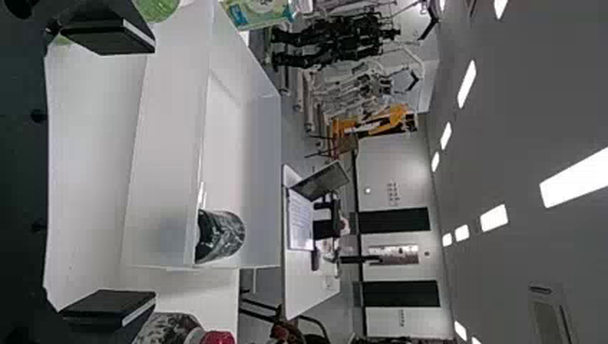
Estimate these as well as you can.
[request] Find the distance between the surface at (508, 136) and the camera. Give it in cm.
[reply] ~374.3 cm
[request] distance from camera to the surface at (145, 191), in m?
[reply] ~0.325 m
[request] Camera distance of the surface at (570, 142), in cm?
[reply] ~266.0 cm
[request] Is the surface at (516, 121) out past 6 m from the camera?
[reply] no
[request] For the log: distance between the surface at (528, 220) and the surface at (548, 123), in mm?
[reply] ~1118 mm
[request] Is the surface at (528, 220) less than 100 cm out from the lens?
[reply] no
